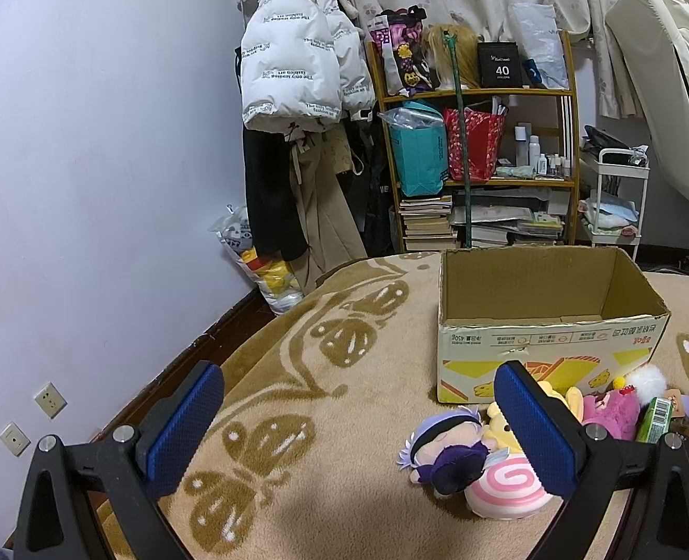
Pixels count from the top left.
Along the viewing direction, how far away is the cluttered shelf at (474, 150)?
1: 959 mm
2: 537 mm
3: 1712 mm
4: 301 mm
Answer: 1
Along the viewing direction, how far away is the purple-haired doll at (442, 452)?
1: 218 mm
2: 109 mm
Answer: 1
Along the viewing direction, how far away is the open cardboard box at (547, 343)?
1: 235 mm
2: 114 mm
Answer: 1
Along the viewing direction, how far away is the pink swirl plush at (502, 488)?
1: 177 mm
2: 91 mm
3: 342 mm
4: 47 mm
Answer: 1
Along the viewing direction, how far away is the white jacket at (291, 72)?
1: 710 mm
2: 328 mm
Answer: 1
Along the viewing direction, how far away is the point at (452, 191)?
1: 1992 mm
2: 1095 mm
3: 3625 mm
Answer: 2
